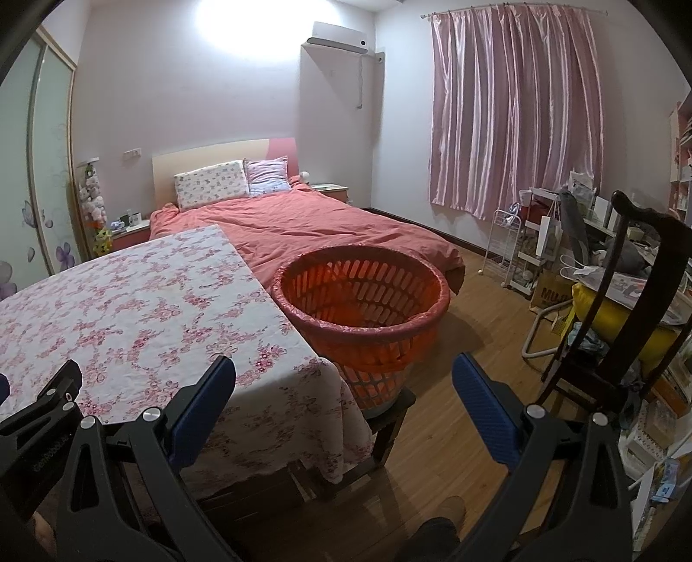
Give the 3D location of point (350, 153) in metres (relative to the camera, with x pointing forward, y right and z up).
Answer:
(2.922, 0.062, 1.532)

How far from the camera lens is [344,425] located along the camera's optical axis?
274mm

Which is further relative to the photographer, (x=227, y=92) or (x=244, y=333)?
(x=227, y=92)

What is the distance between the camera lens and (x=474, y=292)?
5.670 ft

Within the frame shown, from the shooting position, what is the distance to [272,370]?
0.23m

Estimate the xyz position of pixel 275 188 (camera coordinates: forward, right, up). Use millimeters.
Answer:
(2283, -636, 853)

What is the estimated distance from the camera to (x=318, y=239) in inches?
49.09

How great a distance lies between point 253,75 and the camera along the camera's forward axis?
191.6 centimetres

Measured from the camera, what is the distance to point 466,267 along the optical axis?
2.06 meters

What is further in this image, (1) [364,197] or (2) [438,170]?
(1) [364,197]

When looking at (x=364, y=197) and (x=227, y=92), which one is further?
(x=364, y=197)

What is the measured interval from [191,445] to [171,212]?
2241 mm

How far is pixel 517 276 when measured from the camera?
176.5 centimetres

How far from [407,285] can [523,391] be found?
97.0 centimetres

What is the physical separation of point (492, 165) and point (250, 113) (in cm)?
227.8

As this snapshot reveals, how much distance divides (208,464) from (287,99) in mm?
2937

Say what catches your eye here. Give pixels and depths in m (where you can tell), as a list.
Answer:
- orange slatted basket (363, 298): 0.557 m
- dark wooden chair (627, 303)
- white wire rack (510, 247)
- bed (312, 225): 1.470 m

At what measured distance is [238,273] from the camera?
0.40 metres
